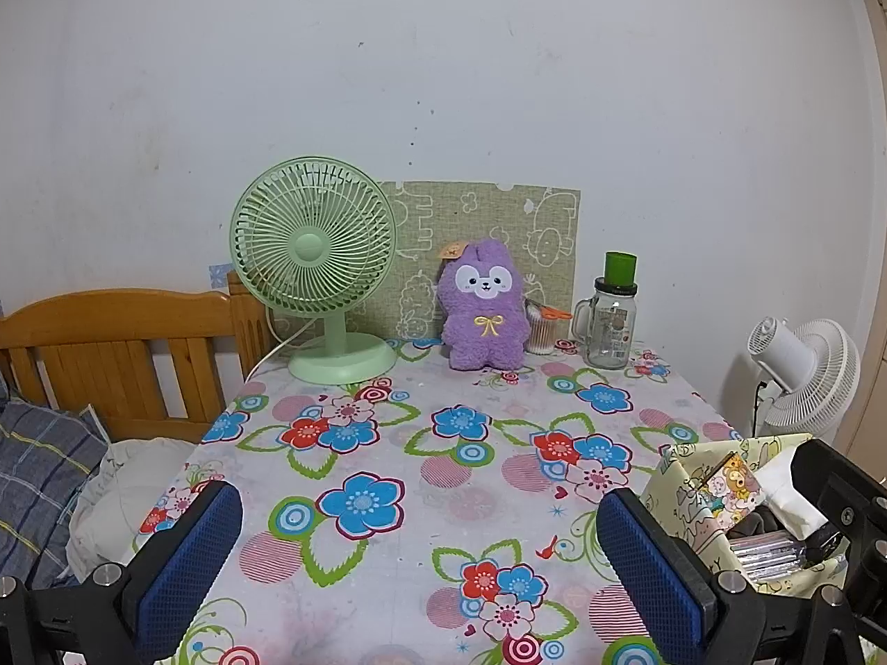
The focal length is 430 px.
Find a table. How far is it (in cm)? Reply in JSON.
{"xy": [413, 419], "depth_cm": 53.4}
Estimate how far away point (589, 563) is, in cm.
31.2
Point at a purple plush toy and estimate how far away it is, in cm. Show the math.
Position in the image: (486, 311)
Edges: (443, 311), (524, 302)
Span in pixels = √((524 − 443)² + (311 − 302)²) = 81 px
Actual span ≈ 13.0 cm
Distance = focal length × actual span / span in pixels = 430 × 13.0 / 81 = 69.0 cm
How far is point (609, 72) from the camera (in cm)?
58.6
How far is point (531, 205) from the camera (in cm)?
69.8
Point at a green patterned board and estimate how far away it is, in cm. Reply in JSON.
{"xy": [551, 236], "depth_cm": 71.9}
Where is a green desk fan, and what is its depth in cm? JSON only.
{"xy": [316, 266], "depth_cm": 51.2}
